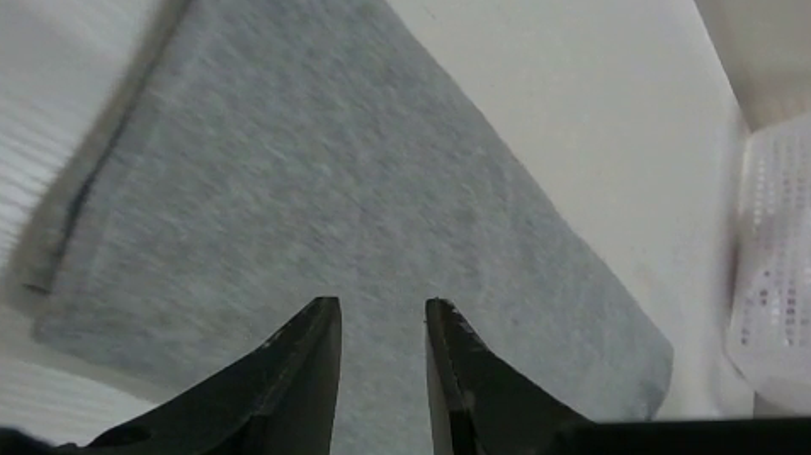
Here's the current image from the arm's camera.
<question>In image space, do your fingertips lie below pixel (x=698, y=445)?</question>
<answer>no</answer>
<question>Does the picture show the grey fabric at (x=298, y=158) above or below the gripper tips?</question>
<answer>above</answer>
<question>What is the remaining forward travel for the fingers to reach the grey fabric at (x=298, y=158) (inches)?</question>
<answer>3.8 inches</answer>
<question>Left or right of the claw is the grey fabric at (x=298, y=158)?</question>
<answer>left</answer>
